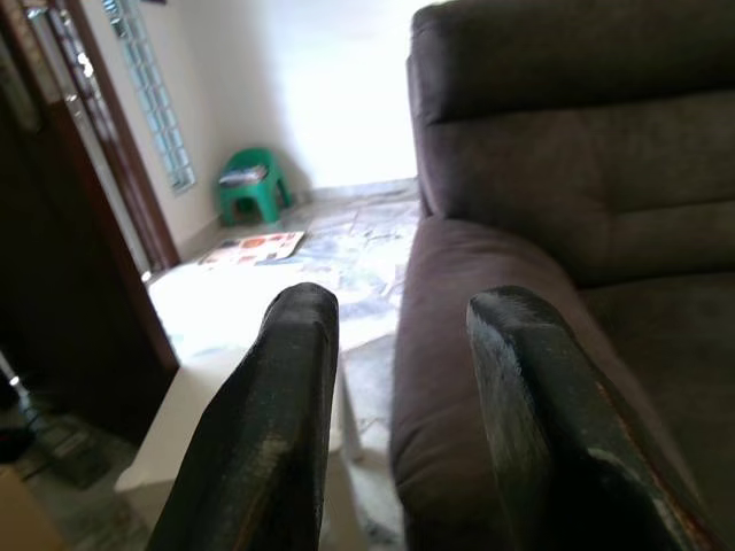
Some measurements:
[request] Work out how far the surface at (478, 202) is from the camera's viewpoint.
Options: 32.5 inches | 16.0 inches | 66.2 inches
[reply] 32.5 inches
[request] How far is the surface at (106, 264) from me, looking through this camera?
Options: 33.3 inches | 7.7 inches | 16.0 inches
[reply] 33.3 inches
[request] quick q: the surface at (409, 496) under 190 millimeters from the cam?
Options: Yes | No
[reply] No
